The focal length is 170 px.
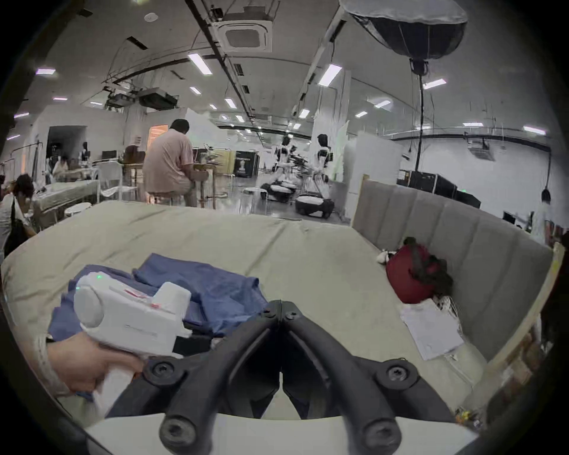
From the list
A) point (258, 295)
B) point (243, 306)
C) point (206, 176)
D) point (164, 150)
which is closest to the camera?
point (243, 306)

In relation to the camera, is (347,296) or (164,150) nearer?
(347,296)

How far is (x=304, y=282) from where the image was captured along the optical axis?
48.5cm

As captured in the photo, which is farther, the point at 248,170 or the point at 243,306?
the point at 248,170

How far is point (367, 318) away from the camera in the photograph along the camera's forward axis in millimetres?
364

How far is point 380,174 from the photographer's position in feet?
9.052

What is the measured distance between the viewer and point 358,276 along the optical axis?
1.793 ft

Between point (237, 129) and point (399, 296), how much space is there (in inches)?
339.98

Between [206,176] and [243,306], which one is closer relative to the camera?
[243,306]

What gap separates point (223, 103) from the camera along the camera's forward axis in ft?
19.459

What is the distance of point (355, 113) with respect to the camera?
237.26 inches

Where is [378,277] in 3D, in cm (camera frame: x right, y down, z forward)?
(35.5, 18.6, 55.5)

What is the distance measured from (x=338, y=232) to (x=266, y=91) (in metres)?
8.145

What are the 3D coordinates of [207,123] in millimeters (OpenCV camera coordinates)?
(-3444, -4676, 6122)

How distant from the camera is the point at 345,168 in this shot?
3.228 meters

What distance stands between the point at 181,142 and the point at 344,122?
5.585 meters

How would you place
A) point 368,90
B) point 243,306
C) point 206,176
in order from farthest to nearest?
point 368,90 → point 206,176 → point 243,306

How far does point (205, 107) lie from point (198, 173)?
735.2 centimetres

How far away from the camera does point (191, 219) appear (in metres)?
0.801

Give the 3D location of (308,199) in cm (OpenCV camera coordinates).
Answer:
(42.8, -51.3, 298.3)

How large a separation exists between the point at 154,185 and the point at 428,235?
1.891m

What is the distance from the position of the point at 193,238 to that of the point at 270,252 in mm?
318

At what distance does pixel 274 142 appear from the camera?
7.298 metres
